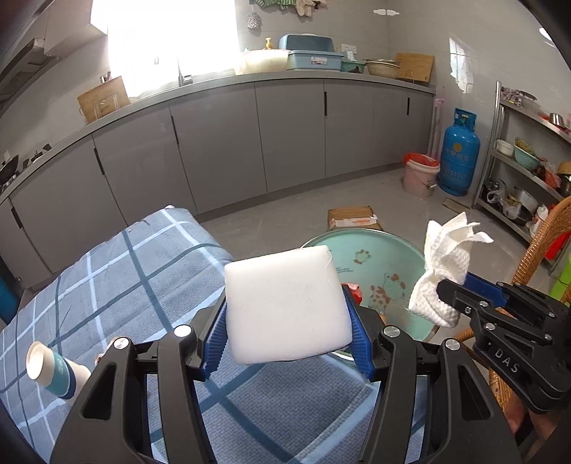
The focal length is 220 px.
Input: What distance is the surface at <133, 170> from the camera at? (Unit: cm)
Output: Looks like 86.2cm.
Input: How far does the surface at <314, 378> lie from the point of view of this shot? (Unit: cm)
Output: About 16.8cm from the camera.
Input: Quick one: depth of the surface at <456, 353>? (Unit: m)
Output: Depth: 0.054m.
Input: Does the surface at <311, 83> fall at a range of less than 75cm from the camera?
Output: No
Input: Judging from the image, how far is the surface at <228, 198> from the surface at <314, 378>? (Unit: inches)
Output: ~44.9in
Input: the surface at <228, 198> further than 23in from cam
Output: Yes
